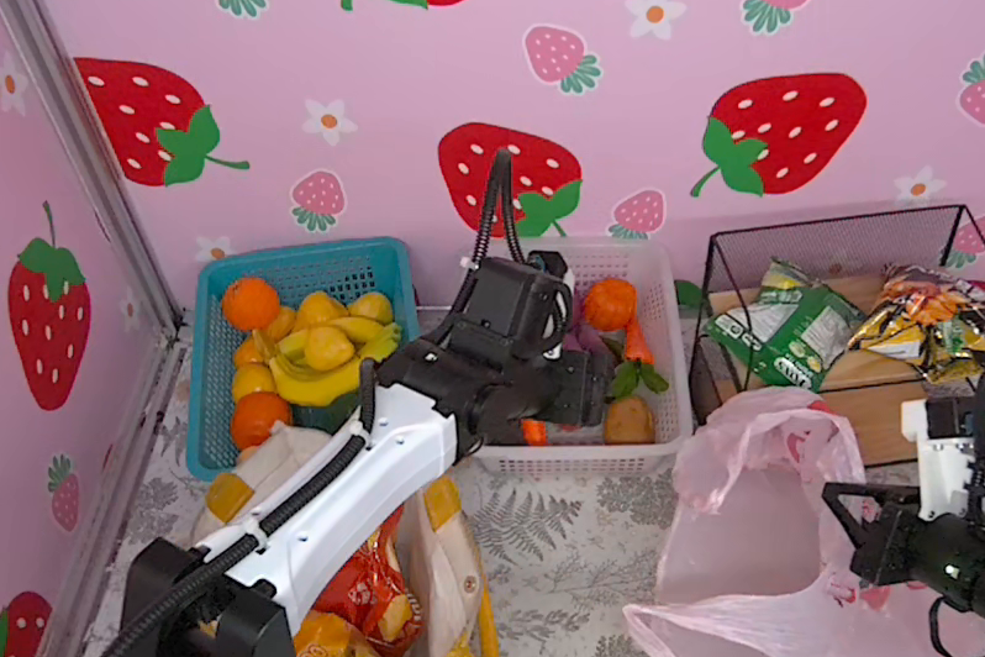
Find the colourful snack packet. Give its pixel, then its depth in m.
(947, 326), 0.924 m
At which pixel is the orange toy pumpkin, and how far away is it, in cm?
(611, 304), 117.0 cm
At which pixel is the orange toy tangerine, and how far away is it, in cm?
(252, 304), 114.9 cm
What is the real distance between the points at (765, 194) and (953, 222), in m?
0.227
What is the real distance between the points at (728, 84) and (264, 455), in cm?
65.7
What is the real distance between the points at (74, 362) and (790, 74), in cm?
88.8
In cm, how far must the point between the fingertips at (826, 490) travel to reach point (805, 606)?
10.5
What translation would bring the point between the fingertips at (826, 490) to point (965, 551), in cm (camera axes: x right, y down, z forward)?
6.1, 3.0, -12.5
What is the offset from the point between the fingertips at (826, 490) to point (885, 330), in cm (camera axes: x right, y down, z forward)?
10.4, -14.8, 14.4
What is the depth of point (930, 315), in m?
0.906
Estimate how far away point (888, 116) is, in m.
1.063
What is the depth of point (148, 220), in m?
1.156
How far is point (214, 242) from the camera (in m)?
1.190
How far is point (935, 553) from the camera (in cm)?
65.6
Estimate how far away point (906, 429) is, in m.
0.688
